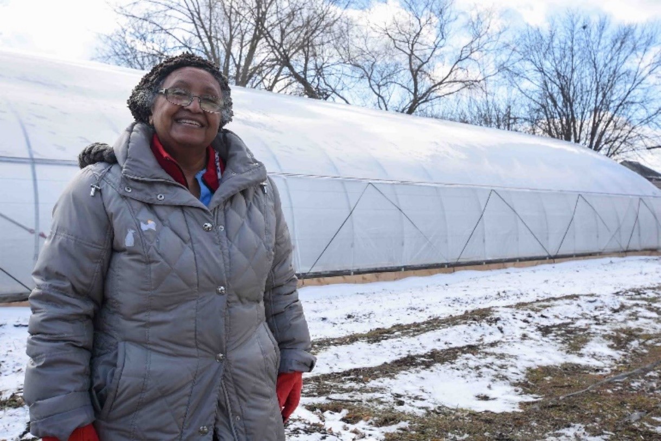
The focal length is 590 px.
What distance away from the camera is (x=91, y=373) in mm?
1827

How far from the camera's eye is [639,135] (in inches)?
1411

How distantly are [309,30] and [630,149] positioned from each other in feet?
72.6

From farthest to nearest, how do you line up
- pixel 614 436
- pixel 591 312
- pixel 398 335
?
pixel 591 312 > pixel 398 335 > pixel 614 436

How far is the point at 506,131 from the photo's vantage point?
19.5 m

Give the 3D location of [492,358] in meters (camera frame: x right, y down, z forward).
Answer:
(1.68, 1.43, 6.16)

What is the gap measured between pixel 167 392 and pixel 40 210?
24.0 ft

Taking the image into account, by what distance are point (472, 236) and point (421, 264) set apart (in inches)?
72.3

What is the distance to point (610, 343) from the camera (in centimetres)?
701

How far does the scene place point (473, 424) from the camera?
430 cm

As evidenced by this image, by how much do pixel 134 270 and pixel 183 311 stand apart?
7.7 inches

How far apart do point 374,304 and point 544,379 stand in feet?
12.7

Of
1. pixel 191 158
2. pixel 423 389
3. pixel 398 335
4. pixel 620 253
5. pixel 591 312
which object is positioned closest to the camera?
pixel 191 158

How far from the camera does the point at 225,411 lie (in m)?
1.91

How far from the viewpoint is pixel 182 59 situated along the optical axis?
212cm

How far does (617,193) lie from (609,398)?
15.1 meters

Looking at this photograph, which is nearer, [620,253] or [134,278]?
[134,278]

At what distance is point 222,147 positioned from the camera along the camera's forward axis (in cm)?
225

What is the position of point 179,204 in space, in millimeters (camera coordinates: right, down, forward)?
(-483, -52, 1895)

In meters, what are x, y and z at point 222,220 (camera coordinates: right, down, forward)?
(-0.36, 0.00, 1.98)

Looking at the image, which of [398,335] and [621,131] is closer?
[398,335]

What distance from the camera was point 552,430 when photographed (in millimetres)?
4230

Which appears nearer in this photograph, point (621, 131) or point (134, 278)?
point (134, 278)
